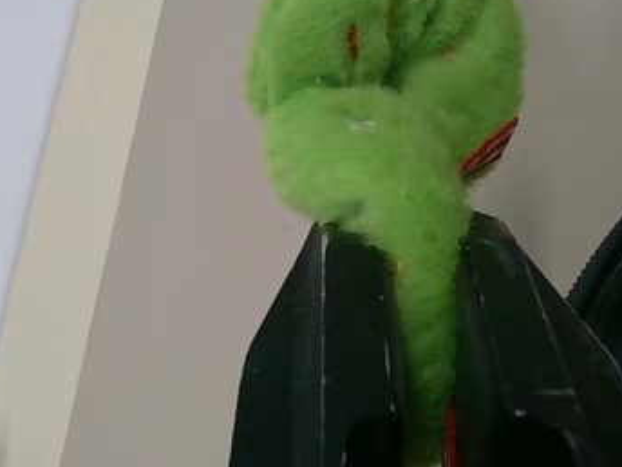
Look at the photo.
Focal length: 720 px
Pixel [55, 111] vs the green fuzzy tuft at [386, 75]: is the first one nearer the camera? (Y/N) N.
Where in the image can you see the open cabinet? Not visible.
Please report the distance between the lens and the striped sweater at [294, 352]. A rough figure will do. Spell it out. Not in the image.
